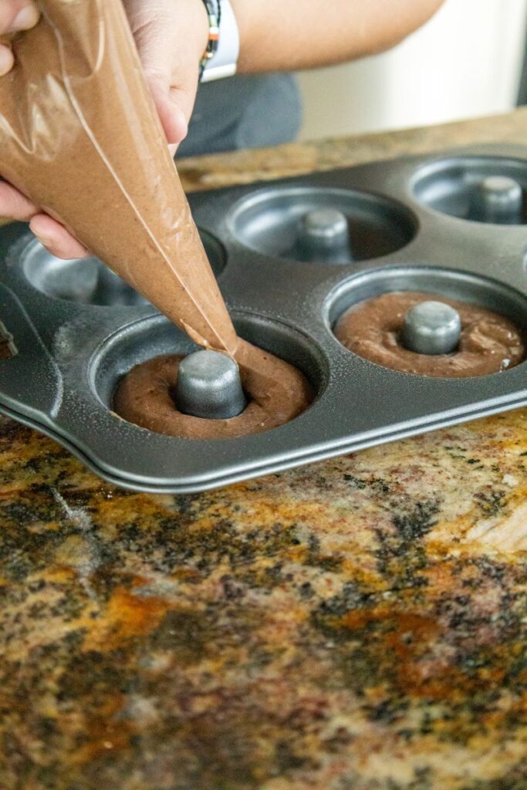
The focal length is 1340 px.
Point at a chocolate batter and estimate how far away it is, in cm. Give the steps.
Pixel: (256, 417)
Endpoints: (113, 401), (311, 393)
Size in pixels = √((311 − 113)² + (401 − 393)²) = 198 px
Physical size ≈ 7.0 cm
Distance = focal length × physical size / size in pixels = 1340 × 7.0 / 198 = 47.4 cm
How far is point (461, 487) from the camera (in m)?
0.437
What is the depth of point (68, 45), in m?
0.416
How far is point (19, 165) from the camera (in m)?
0.445
